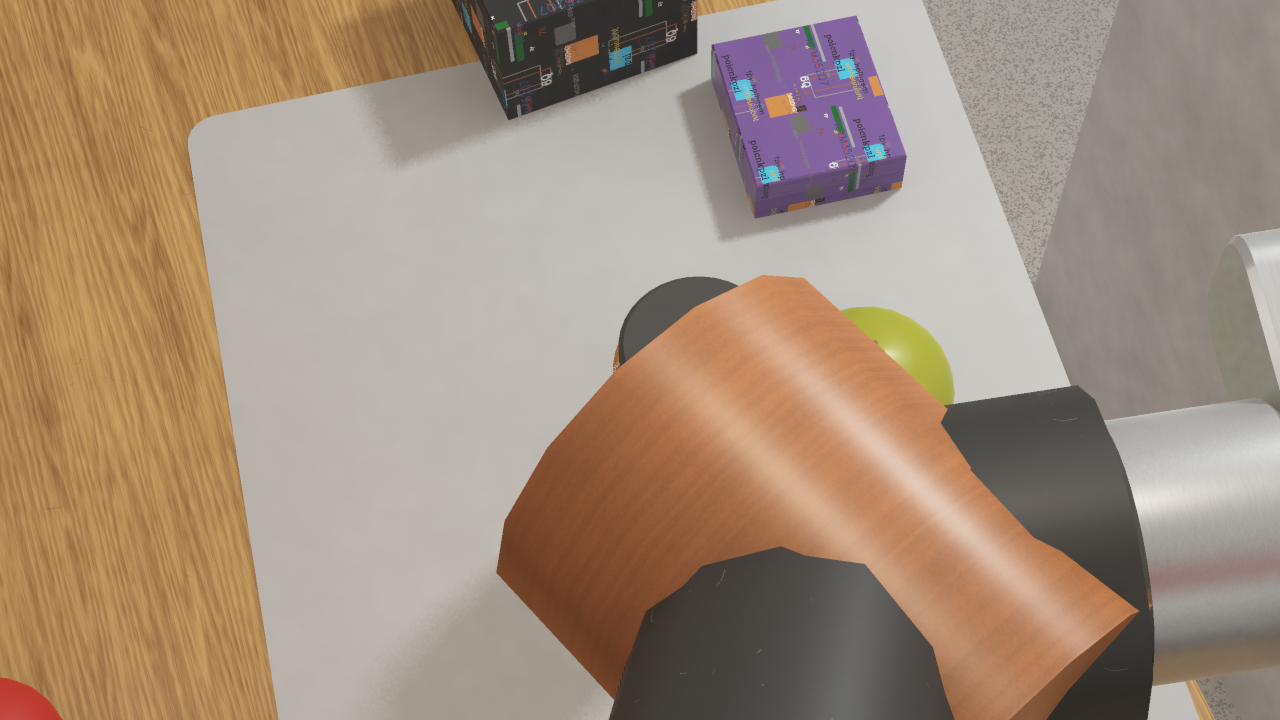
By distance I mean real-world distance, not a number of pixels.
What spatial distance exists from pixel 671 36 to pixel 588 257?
0.120 m

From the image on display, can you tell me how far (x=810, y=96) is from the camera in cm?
94.5

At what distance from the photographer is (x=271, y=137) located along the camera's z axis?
97.5 centimetres

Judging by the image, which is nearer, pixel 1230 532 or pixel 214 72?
pixel 1230 532

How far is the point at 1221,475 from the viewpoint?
1.523 feet

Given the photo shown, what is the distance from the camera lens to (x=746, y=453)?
1.488 feet

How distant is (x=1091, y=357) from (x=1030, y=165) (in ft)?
0.922

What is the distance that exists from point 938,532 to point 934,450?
0.083 ft

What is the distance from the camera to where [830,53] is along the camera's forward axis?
3.138 ft

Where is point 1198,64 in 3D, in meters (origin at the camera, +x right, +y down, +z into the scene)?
(0.404, -0.214, 1.456)

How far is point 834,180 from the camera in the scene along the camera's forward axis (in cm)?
93.2

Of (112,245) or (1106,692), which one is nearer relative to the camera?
(1106,692)

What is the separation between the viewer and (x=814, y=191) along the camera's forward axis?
3.073 feet

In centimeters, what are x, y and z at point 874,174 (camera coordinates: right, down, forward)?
(10.9, -8.6, 93.6)

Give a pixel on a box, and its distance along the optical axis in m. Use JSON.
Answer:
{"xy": [807, 116], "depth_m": 0.939}

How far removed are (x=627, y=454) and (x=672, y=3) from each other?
52.5cm

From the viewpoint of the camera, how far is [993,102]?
2085mm
